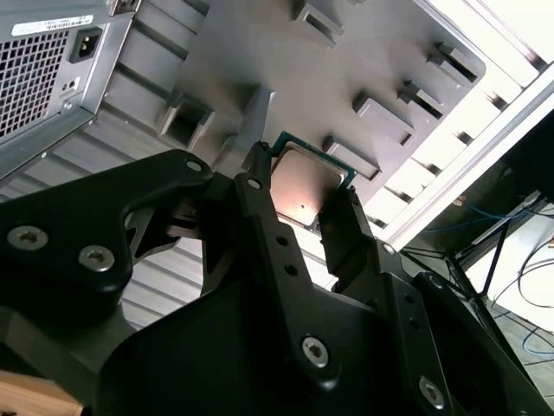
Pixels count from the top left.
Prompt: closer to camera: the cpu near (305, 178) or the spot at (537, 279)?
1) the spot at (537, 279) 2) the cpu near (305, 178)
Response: 2

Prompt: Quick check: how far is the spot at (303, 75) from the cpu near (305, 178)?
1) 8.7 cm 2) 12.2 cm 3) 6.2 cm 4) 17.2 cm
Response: 4

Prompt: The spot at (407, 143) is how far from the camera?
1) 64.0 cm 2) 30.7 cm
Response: 2

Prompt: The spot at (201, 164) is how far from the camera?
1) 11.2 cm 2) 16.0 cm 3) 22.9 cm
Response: 1

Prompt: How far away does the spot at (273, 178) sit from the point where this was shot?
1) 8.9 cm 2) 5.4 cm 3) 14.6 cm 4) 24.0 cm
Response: 3

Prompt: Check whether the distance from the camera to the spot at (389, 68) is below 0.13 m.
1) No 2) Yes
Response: 1

